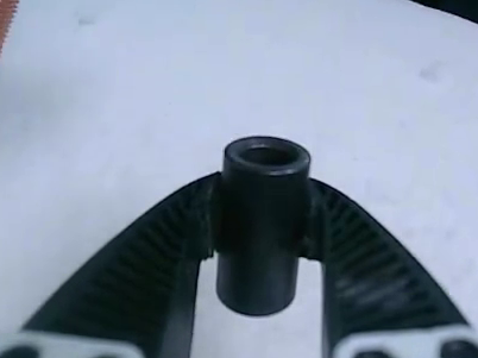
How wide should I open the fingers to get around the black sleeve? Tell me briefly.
I'd put it at 0.022 meters.
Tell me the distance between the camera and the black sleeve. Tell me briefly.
That's 0.117 meters.
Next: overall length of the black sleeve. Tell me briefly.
0.041 meters end to end.
